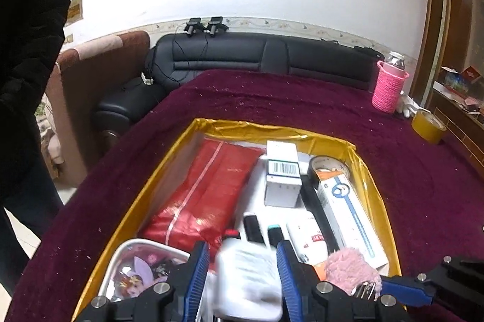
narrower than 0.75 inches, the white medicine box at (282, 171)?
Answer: no
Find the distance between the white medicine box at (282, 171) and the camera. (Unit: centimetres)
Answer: ~21.7 centimetres
